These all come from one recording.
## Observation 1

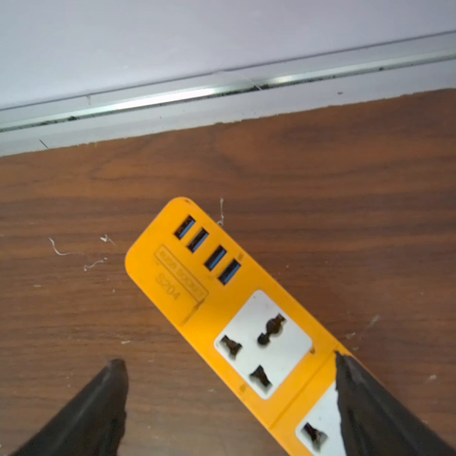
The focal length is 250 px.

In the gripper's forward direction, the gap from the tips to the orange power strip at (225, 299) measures 30 mm.
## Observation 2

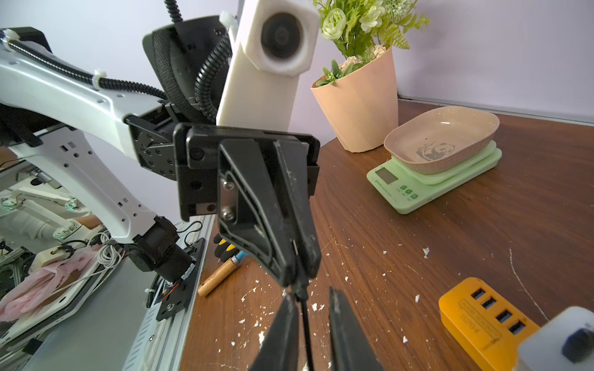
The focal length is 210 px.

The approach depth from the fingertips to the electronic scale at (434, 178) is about 231 mm.
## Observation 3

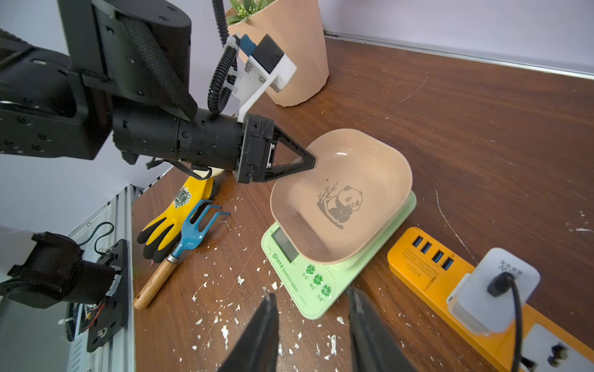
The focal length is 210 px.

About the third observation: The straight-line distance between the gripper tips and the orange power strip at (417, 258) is 161 mm.
